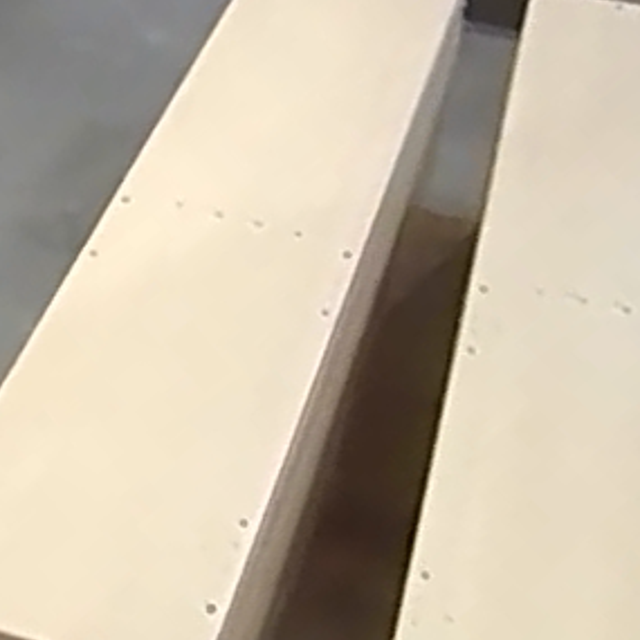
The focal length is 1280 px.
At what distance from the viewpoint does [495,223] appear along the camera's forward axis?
101.6cm

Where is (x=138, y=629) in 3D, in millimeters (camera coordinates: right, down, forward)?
(-105, 180, 738)

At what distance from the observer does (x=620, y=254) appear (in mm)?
986

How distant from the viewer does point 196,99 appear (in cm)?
111.7

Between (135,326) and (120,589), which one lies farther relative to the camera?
(135,326)

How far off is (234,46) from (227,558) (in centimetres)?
55.6

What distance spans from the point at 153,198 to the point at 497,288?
27.7 cm

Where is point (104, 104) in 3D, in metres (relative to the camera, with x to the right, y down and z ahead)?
(-0.311, -0.310, 1.843)

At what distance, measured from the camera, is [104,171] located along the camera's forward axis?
1776 millimetres

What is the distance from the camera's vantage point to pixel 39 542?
0.778 meters

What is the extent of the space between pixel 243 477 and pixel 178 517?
53mm

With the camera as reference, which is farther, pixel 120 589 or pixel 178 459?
pixel 178 459

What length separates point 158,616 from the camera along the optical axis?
2.453 ft

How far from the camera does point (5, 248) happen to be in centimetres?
169.2

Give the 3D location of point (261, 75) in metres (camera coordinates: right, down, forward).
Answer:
(-0.052, -0.219, 1.147)

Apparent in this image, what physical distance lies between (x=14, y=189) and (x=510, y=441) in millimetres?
1083

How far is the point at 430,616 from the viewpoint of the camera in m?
0.764

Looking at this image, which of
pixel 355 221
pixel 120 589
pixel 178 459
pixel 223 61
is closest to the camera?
pixel 120 589

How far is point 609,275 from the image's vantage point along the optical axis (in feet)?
3.176

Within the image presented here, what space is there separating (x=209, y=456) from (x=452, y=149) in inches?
29.59

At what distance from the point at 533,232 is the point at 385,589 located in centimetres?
35.4

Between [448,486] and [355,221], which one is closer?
[448,486]

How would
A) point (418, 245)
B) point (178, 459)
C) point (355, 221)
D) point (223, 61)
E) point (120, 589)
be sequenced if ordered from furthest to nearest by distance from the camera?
1. point (418, 245)
2. point (223, 61)
3. point (355, 221)
4. point (178, 459)
5. point (120, 589)
